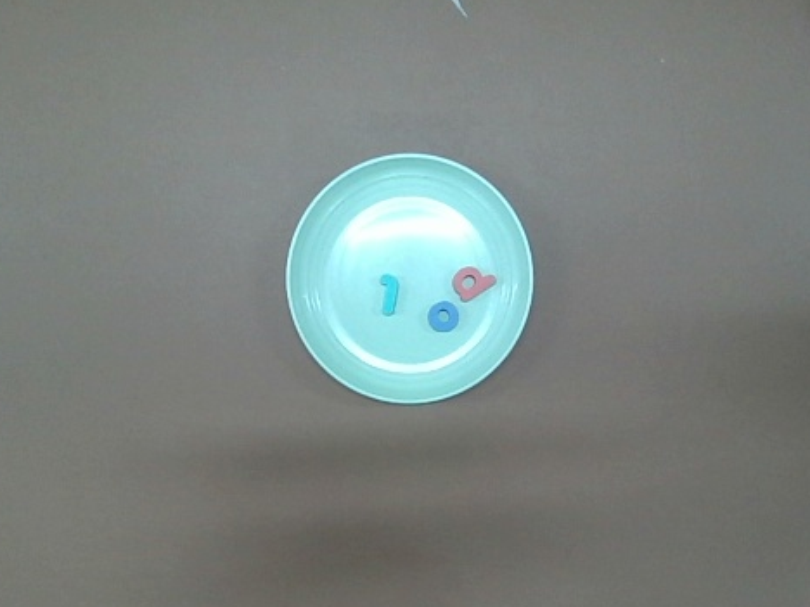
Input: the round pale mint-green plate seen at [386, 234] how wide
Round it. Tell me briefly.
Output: I'd estimate 20 centimeters.
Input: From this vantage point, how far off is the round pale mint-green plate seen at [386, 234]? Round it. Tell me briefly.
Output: The round pale mint-green plate seen at [386, 234] sits about 55 centimeters away.
